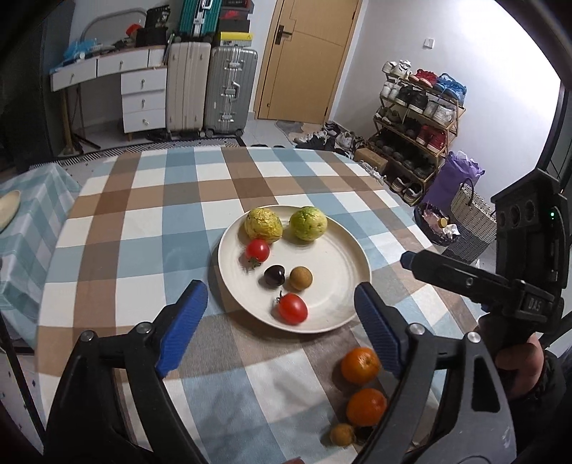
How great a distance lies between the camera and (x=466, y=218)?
2.661 feet

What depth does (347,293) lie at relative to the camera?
0.882 feet

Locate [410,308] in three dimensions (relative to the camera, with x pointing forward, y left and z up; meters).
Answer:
(0.270, -0.195, -0.128)

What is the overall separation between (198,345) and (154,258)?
0.129 meters

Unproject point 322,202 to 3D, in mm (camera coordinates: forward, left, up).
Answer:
(418, -81, 40)

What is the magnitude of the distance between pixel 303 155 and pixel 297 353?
0.484 metres

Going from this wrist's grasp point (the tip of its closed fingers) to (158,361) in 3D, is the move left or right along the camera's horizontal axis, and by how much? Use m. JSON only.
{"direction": "left", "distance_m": 0.043}

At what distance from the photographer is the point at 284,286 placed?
0.858 ft

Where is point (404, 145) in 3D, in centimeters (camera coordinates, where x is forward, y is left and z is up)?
(152.7, -101.7, 64.5)

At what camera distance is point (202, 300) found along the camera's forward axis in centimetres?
10.9

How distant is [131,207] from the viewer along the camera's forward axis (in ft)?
0.993

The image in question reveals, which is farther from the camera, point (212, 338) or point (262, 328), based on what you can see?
point (262, 328)

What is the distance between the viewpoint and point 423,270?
118mm

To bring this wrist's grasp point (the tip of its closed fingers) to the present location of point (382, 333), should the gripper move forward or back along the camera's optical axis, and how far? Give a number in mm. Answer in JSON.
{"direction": "back", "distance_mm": 53}

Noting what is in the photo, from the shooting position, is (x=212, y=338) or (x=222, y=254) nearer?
(x=212, y=338)

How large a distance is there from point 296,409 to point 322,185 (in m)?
0.415

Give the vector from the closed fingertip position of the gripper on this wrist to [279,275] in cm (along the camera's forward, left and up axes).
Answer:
(11.8, 0.2, -2.5)

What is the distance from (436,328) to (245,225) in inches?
13.00

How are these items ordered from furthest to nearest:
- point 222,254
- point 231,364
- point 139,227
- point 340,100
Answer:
1. point 340,100
2. point 139,227
3. point 222,254
4. point 231,364

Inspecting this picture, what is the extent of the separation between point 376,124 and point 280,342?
194.1cm

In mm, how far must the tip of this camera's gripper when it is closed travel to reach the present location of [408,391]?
97

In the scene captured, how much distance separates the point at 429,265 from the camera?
0.116 meters

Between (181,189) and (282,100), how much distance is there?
218.9 centimetres

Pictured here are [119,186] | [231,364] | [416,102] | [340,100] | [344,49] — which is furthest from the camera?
[340,100]

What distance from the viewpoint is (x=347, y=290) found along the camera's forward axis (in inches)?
10.76

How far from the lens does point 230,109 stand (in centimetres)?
149.7
